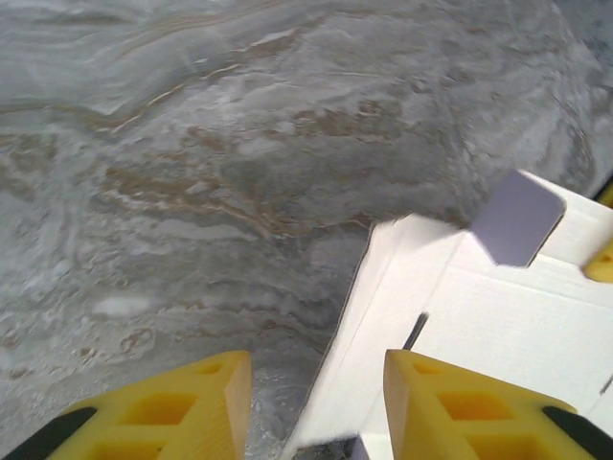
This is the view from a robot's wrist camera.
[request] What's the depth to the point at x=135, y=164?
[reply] 0.272 m
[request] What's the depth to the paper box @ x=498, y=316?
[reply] 0.217 m
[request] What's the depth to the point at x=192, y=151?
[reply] 0.289 m
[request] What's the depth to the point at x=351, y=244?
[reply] 0.314 m
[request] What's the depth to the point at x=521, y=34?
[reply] 0.484 m
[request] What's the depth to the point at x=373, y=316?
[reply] 0.182 m
